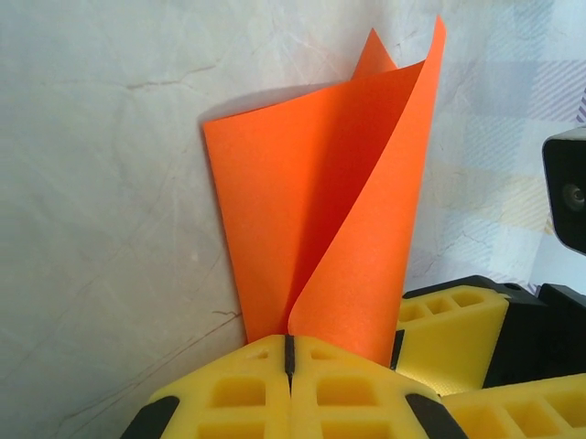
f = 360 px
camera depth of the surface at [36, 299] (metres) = 0.053
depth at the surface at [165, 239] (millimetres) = 67
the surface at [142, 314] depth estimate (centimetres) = 6.7
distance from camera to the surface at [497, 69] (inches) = 7.3
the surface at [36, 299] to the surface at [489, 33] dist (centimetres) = 19.6
